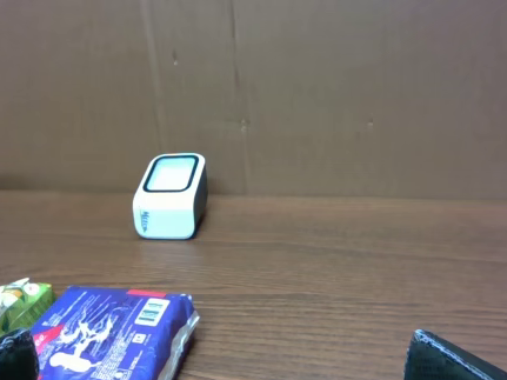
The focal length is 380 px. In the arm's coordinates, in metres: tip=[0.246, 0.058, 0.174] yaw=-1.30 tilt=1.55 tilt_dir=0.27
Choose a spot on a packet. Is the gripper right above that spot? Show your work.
Packet: at (111, 334)
Where the gripper would land: below the image
Gap right in the image ~ -0.097 m
Gap up in the image ~ 0.151 m
Image right, in the arm's axes = (cos(yaw), sin(yaw)) = (cos(-1.30), sin(-1.30)) = (0.267, -0.964)
Image up, in the arm's axes = (-sin(yaw), cos(yaw)) = (0.964, 0.267)
Move = gap right * image right + gap up * image up = -0.097 * (0.267, -0.964) + 0.151 * (0.964, 0.267) = (0.120, 0.134) m
Target = tip + move = (0.246, 0.058) + (0.120, 0.134) = (0.366, 0.192) m
Length of the move = sqrt(0.120**2 + 0.134**2) = 0.180 m
Lined up (within 0.02 m)? 0.180 >= 0.02, so no
